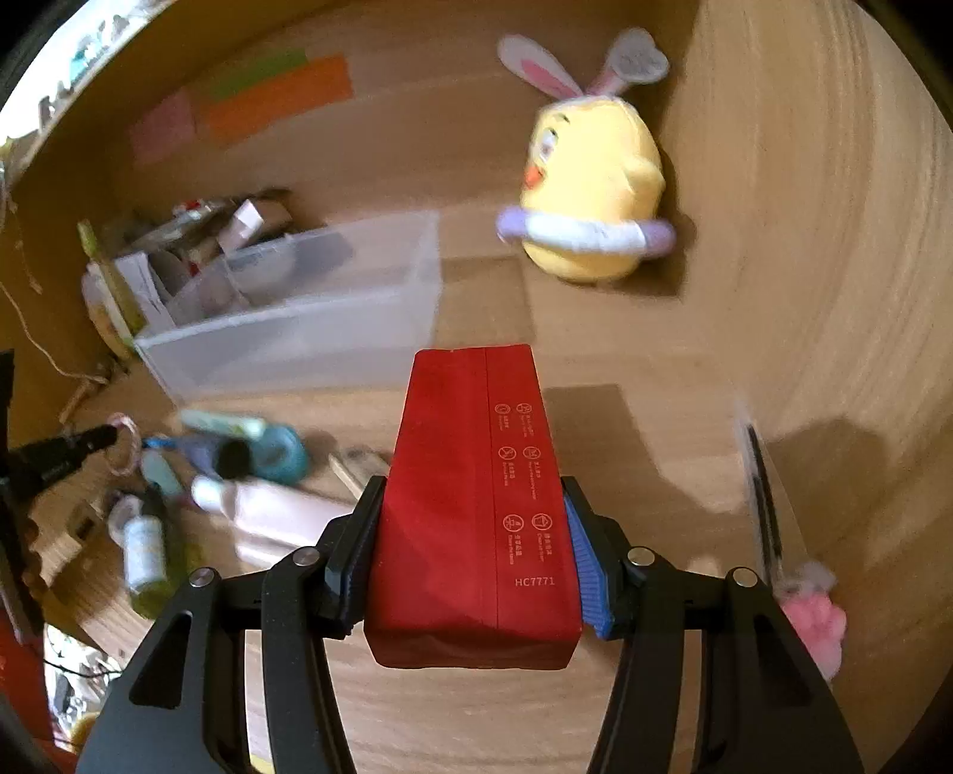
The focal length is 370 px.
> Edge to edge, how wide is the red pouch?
Roughly 5.1 cm.
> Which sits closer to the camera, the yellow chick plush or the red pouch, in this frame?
The red pouch is in front.
